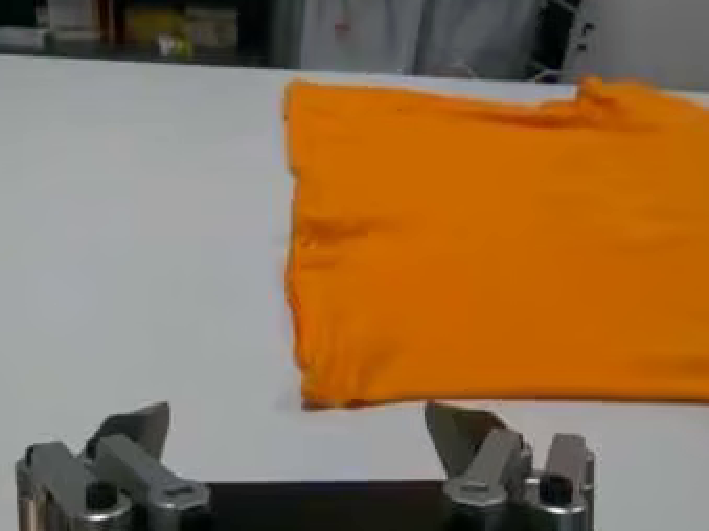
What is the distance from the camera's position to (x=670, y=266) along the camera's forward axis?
0.493 metres

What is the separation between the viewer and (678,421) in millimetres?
367

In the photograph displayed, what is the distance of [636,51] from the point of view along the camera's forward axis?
2290mm

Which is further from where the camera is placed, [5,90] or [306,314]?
[5,90]

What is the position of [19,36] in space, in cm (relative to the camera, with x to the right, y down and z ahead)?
(-88.4, -60.5, 170.8)

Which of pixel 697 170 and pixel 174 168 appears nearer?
pixel 174 168

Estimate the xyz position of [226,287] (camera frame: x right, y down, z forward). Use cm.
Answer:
(-7.7, 1.3, 40.7)

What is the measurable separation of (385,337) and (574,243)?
0.186 meters

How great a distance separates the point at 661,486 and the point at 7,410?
30.2 cm

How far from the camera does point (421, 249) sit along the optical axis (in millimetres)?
469

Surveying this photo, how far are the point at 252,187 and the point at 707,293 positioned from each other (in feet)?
1.039

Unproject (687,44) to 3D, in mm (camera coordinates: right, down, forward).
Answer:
(1050, -705, 2306)

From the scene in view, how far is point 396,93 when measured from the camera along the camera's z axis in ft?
2.304

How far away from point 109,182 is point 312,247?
168 millimetres

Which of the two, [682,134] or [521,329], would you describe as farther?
[682,134]

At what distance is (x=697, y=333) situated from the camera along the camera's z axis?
1.405 feet

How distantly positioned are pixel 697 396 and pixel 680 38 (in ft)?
7.338

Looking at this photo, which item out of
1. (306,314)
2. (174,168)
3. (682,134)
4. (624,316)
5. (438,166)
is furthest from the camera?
(682,134)

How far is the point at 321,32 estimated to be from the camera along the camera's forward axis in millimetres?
1709

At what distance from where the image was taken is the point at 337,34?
1727mm

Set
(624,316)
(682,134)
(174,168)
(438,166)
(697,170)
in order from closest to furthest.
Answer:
(624,316) < (174,168) < (438,166) < (697,170) < (682,134)

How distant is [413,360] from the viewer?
14.64 inches

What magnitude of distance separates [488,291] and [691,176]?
0.297 metres
